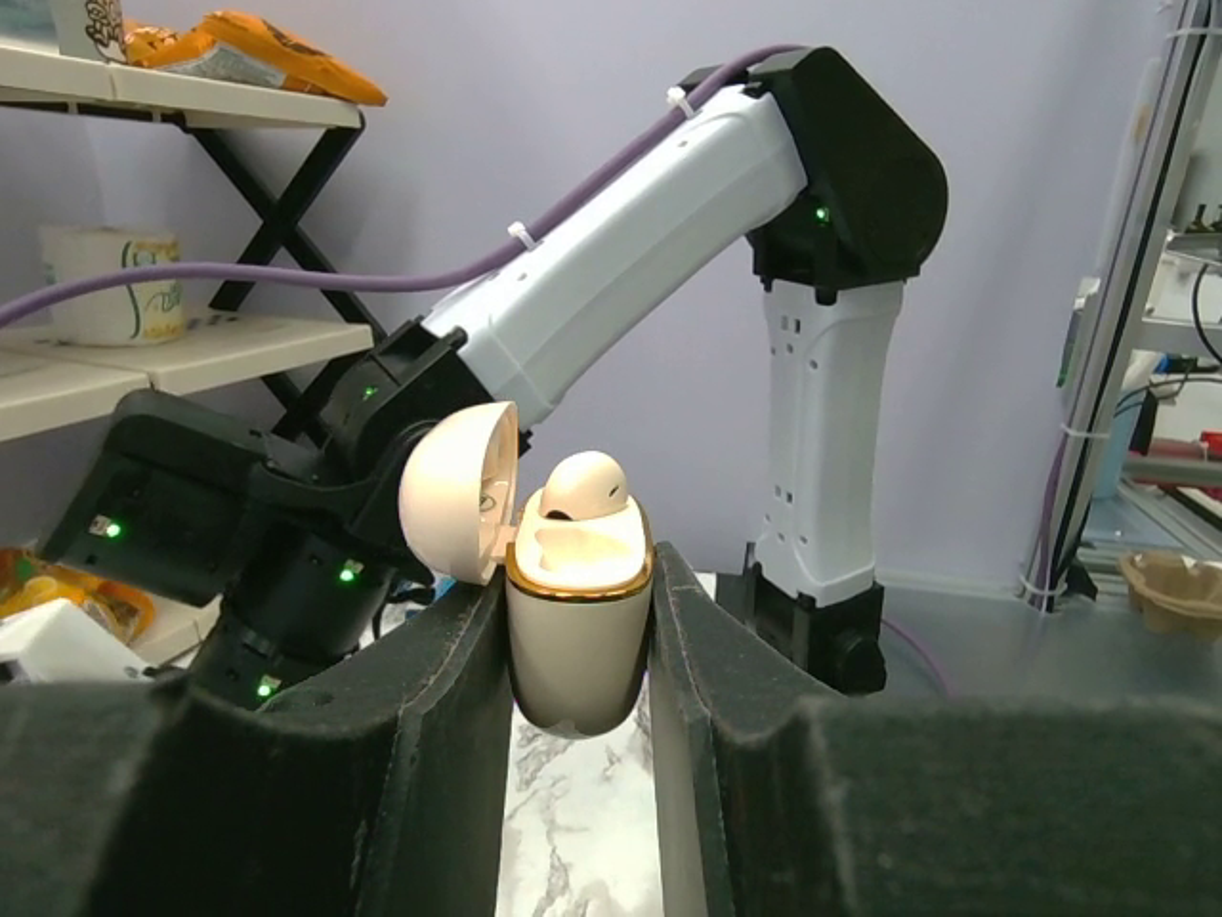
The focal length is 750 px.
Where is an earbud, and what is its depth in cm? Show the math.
Position in the image: (587, 486)
Edge pixels: (545, 486), (625, 486)
Apparent size = 625 - 545 = 80 px
Real size ≈ 1.3 cm
Distance from the camera = focal length × real size / apparent size = 750 × 1.3 / 80 = 12.2 cm
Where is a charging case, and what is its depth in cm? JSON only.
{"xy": [579, 577], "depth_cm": 10.8}
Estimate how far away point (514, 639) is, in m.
0.096
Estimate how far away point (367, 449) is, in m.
0.285
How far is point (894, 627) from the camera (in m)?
0.695
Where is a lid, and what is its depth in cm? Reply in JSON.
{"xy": [461, 476], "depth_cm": 11.2}
